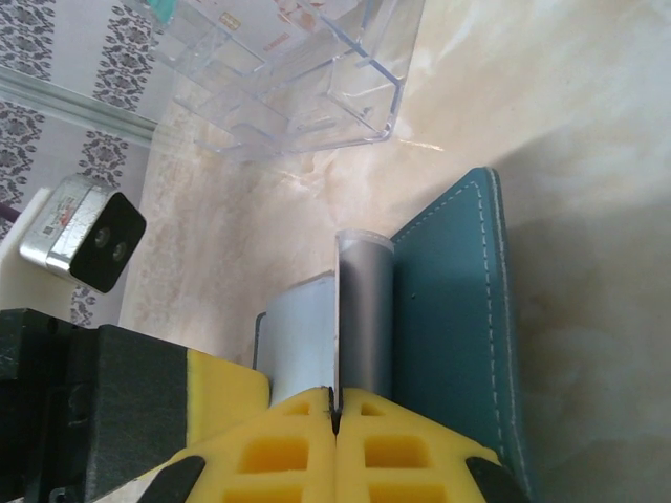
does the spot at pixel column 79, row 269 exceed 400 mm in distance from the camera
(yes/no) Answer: No
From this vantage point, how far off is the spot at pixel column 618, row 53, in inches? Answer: Around 3.8 in
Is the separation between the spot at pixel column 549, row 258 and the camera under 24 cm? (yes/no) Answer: Yes
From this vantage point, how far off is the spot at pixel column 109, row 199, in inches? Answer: Around 6.9 in
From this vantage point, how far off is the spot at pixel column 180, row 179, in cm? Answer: Around 47.5 cm
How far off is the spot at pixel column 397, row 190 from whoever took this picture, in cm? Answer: Around 15.1 cm
